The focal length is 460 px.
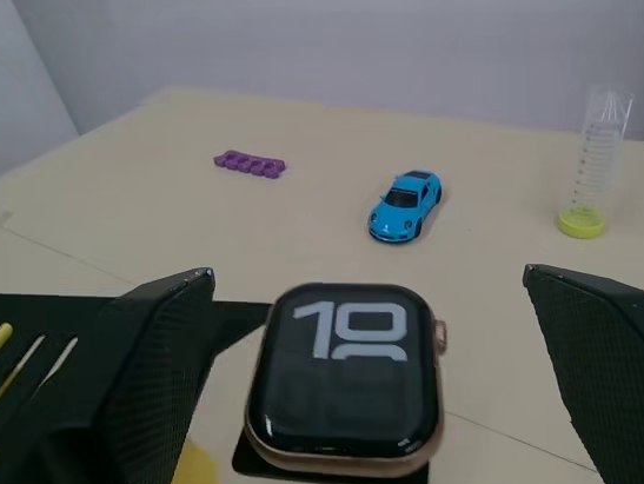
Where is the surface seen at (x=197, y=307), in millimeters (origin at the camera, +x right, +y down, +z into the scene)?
(-25, 13, 92)

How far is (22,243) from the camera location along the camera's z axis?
473 millimetres

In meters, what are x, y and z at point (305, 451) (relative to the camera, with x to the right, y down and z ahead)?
(-0.003, 0.040, 0.089)

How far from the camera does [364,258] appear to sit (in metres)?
0.394

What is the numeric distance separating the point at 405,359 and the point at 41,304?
3.71 inches

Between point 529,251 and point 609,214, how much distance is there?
9.1cm

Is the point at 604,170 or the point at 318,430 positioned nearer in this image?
the point at 318,430

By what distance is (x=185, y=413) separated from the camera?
0.270 feet

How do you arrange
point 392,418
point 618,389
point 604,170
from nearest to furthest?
1. point 618,389
2. point 392,418
3. point 604,170

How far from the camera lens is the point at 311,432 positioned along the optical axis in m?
0.091

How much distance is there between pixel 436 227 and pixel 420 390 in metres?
0.332

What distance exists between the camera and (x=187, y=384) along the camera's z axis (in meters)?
0.084

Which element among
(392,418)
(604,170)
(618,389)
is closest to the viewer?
(618,389)

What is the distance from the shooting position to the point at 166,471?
7.5 cm

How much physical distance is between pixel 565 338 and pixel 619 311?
1.8 cm

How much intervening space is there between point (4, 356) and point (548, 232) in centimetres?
39.1

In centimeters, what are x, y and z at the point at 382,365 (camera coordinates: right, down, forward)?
(1.3, 2.7, 10.1)

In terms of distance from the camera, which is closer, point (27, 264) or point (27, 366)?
point (27, 366)

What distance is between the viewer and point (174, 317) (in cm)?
8.0

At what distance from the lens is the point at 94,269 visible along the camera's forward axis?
42.3 cm

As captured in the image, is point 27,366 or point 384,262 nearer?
point 27,366

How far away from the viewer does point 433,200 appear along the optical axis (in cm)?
43.3
